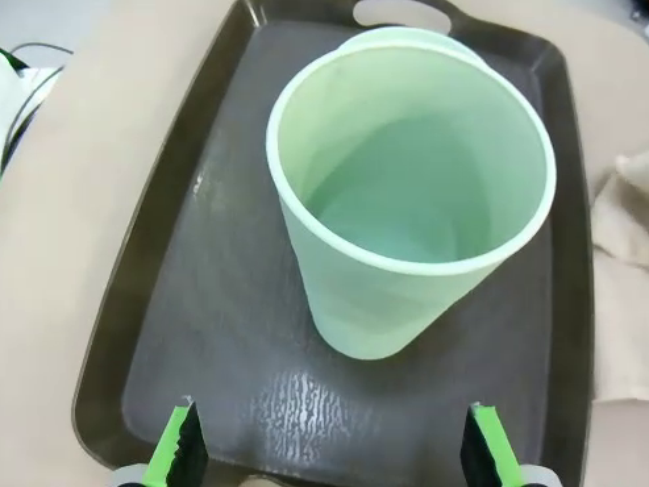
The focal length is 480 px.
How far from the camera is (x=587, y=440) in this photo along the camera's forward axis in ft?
0.711

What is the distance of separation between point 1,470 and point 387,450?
0.244 meters

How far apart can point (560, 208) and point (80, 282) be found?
325 millimetres

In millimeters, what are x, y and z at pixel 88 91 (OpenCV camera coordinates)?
(-200, -133, 361)

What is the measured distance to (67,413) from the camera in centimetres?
24.9

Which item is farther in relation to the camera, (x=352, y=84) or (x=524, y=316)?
(x=524, y=316)

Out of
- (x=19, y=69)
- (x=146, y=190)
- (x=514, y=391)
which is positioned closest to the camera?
(x=514, y=391)

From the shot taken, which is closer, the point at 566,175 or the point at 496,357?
the point at 496,357

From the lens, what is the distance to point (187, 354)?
26.2cm

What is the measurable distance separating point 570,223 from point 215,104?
26.2 centimetres

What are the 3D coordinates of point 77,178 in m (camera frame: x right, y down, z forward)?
(-0.184, -0.051, 0.321)

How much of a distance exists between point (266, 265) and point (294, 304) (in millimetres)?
31

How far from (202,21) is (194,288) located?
0.259 meters

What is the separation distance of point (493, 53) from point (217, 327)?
1.035 ft

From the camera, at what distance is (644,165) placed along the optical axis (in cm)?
30.9

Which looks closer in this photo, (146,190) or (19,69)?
(146,190)

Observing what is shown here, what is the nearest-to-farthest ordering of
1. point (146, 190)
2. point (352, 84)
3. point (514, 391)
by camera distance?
point (352, 84) < point (514, 391) < point (146, 190)

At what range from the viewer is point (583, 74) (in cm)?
37.4

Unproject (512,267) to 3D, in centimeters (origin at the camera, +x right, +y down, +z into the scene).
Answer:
(11.8, 1.4, 28.3)

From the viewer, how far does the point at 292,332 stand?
0.878 ft

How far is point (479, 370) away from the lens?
0.840 ft

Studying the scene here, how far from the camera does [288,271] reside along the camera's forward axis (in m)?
0.283

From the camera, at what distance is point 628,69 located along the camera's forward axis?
0.385 m
